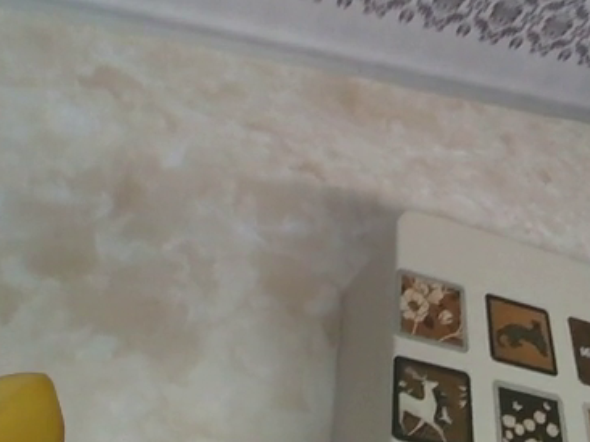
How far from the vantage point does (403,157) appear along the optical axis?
0.502m

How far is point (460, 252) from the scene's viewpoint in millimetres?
344

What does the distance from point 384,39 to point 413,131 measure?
10.2 cm

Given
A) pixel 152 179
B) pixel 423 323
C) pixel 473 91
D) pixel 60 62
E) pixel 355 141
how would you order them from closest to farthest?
pixel 423 323 → pixel 152 179 → pixel 60 62 → pixel 355 141 → pixel 473 91

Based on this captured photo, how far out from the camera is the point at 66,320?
1.135 ft

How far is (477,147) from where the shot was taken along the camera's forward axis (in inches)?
21.22

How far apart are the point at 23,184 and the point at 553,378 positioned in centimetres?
31.4

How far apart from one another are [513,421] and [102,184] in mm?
271

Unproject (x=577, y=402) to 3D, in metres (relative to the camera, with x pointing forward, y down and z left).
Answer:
(0.309, 0.090, -0.140)

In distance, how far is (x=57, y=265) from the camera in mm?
361

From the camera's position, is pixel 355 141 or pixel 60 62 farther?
pixel 355 141

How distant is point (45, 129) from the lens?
1.349 ft

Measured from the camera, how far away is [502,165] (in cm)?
53.6

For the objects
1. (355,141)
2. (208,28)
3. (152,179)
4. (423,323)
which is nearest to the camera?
(423,323)

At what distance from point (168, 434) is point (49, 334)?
3.16 inches

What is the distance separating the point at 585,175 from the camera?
0.568 metres

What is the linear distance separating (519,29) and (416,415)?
1.399ft

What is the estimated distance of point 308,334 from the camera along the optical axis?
1.262ft

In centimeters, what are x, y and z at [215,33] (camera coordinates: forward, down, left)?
(53.3, -15.9, 6.7)

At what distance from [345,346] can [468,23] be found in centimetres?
34.1

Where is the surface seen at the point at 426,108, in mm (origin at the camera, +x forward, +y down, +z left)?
(549, -99, -116)

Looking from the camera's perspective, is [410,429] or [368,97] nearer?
[410,429]

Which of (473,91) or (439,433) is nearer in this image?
(439,433)
